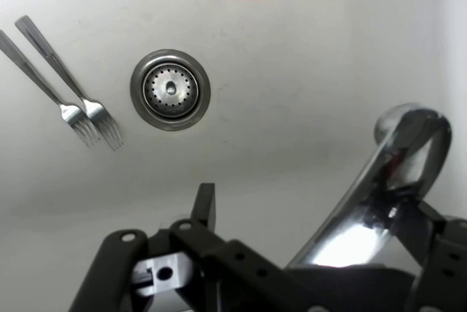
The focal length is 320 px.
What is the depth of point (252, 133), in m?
0.477
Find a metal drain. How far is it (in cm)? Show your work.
Location: (170, 83)
Edge pixels: (164, 50), (176, 130)
Size in the image = sqrt((176 - 164)^2 + (130 - 50)^2) = 81 px
Physical size ≈ 11.4 cm
Distance = focal length * physical size / size in the image = 320 * 11.4 / 81 = 45.0 cm
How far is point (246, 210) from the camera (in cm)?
48.4
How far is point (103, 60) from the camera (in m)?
0.442
